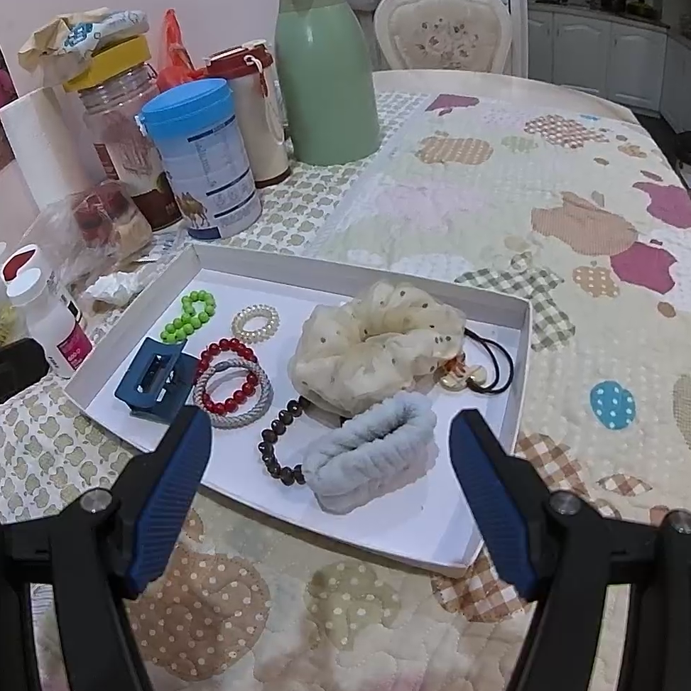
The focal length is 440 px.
Not the pixel distance, the real one: how far is the pale blue scrunchie at x=347, y=467 from the patterned cloth at x=268, y=628? -> 113mm
Can u tell how long the pale blue scrunchie is -> 82mm
Check which of the green jug and the tray at x=422, y=525 is farther from the camera. -> The green jug
what is distance between the tray at x=422, y=525 and the green jug at x=319, y=44 -> 526mm
